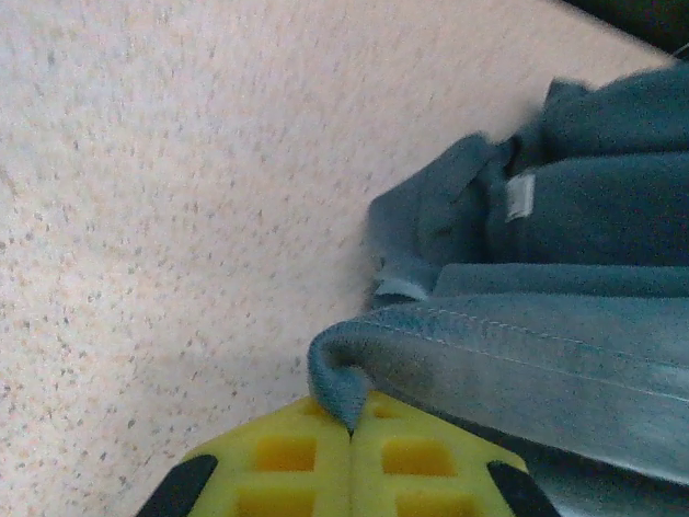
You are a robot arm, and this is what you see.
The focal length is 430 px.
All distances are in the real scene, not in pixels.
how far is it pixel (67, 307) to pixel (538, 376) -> roughly 234 millimeters
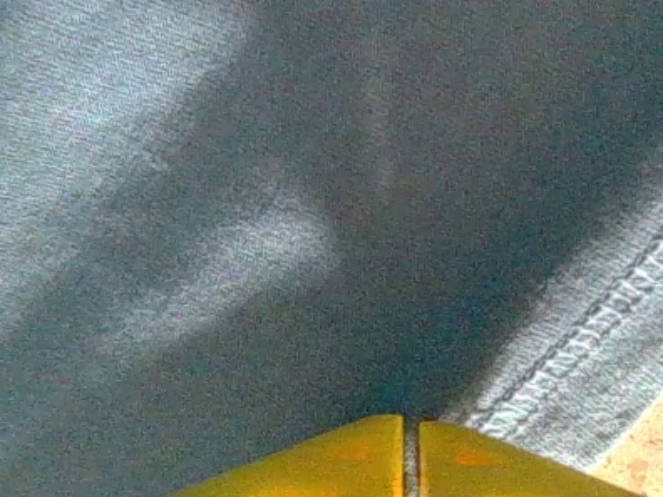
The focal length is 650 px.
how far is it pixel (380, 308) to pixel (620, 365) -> roughly 35 millimeters
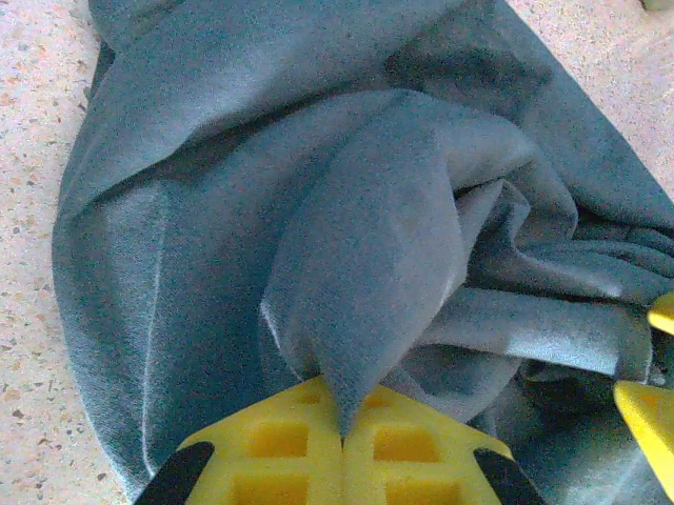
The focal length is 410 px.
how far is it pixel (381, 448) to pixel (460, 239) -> roughly 59 millimeters
